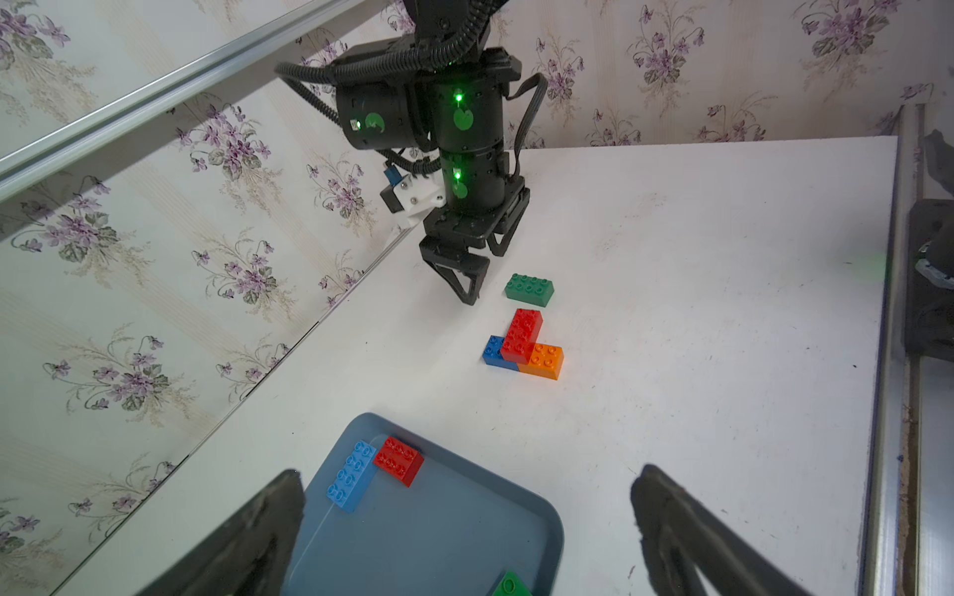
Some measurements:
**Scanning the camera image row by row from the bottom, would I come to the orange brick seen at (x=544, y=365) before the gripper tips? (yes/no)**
No.

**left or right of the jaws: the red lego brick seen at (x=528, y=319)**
Right.

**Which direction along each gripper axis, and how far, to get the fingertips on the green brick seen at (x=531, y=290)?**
8.6 cm right; 12.3 cm down; 36.3 cm forward.

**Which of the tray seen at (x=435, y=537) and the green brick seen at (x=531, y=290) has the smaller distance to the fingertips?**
The tray.

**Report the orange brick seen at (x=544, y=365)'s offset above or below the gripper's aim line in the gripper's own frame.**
15.7 cm down.

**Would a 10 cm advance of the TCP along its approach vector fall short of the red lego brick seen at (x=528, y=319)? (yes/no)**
Yes.

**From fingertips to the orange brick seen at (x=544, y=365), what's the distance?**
30.7 cm.

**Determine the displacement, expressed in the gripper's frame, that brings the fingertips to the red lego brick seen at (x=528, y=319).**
7.0 cm right; 12.6 cm down; 29.4 cm forward.

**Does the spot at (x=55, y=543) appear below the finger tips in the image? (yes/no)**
Yes.

